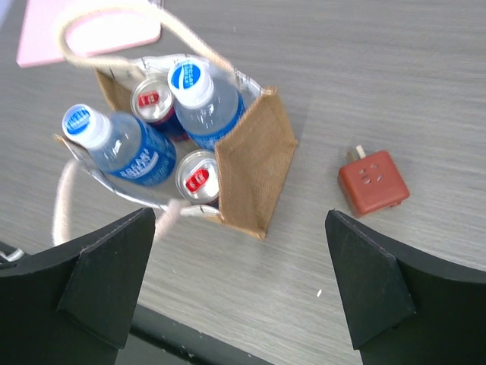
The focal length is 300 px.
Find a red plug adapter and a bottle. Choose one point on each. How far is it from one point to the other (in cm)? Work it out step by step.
Red plug adapter: at (372, 184), depth: about 31.3 cm
Bottle: at (125, 147), depth: about 26.3 cm
Difference across the image: about 24.2 cm
Depth difference = 31.3 - 26.3 = 5.0 cm
Total distance = sqrt(difference across the image^2 + depth difference^2) = sqrt(24.2^2 + 5.0^2) = 24.7 cm
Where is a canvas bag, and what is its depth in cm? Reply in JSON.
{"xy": [254, 160], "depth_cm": 32.7}
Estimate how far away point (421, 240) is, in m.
0.341
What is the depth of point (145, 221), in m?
0.137
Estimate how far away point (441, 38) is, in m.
0.385
